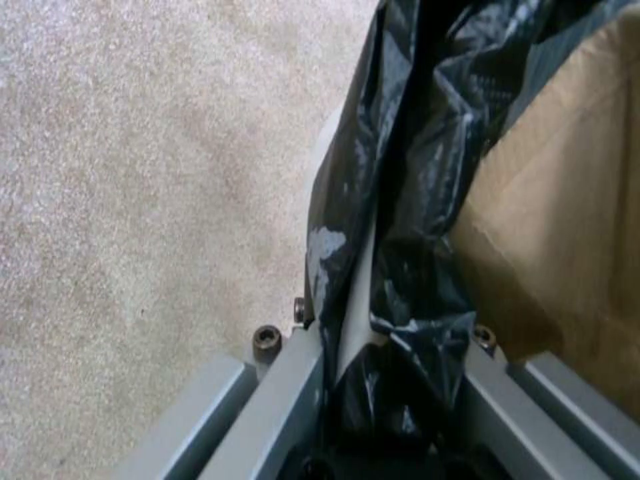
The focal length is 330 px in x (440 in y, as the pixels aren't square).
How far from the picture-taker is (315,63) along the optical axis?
0.62 meters

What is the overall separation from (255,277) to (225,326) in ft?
0.22

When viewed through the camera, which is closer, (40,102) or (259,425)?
(259,425)

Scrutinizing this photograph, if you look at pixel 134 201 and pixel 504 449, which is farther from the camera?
pixel 134 201

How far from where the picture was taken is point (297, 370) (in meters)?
0.09

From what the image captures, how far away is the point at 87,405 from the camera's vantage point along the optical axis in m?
0.31

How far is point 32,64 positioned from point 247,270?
0.27 metres

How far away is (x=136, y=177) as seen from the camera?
35.6cm

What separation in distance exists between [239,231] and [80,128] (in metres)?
0.19

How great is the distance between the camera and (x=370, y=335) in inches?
3.55

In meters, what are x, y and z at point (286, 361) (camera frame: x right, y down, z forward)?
(-0.009, 0.026, 0.092)

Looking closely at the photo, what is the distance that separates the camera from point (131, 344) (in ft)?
1.11

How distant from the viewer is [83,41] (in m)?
0.34

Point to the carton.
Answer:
[574,200]

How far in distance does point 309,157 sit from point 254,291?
0.680 feet

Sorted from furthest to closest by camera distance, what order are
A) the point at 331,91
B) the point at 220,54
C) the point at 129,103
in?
the point at 331,91 > the point at 220,54 > the point at 129,103

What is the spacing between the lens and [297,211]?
527 mm

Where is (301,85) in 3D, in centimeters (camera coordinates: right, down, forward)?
(-3.2, -20.4, 57.7)
